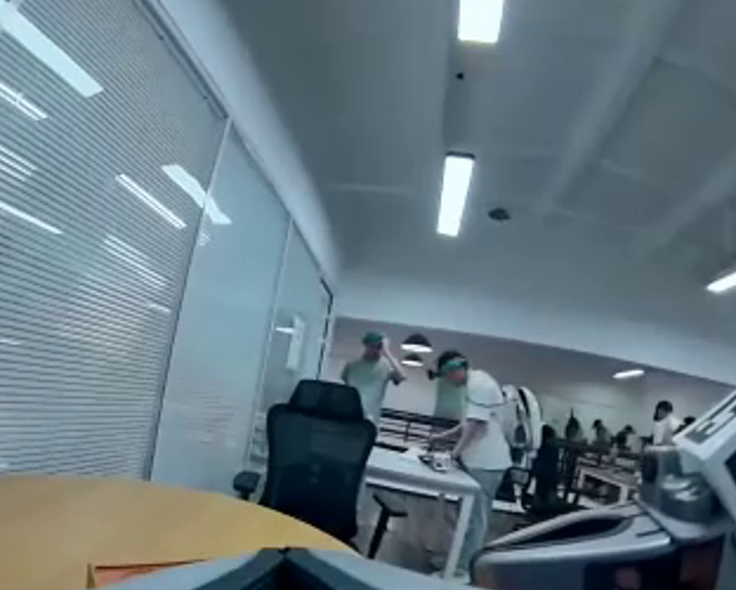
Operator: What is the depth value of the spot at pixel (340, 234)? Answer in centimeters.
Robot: 468.5 cm
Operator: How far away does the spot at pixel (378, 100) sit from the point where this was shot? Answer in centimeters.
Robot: 302.6 cm
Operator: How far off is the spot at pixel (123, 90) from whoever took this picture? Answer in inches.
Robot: 40.6 in
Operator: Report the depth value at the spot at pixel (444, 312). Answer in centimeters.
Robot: 471.6 cm
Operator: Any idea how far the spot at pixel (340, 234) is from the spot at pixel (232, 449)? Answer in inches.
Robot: 127.4 in
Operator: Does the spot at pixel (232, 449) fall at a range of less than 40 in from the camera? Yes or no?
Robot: No
